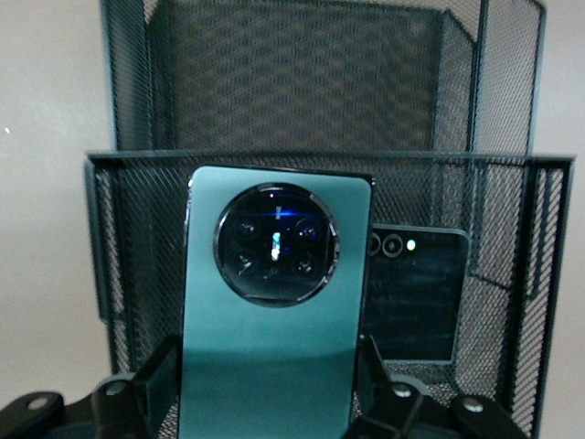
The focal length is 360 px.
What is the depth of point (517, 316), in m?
0.224
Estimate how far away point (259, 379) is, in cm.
13.9
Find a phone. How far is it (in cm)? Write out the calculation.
Location: (277, 244)
Endpoints: (185, 301), (360, 310)
Apparent span = sqrt((360 - 185)^2 + (310 - 301)^2) = 175 px
Real span ≈ 6.8 cm
Distance from the camera = focal length * real span / apparent span = 360 * 6.8 / 175 = 14.0 cm
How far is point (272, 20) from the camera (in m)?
0.298
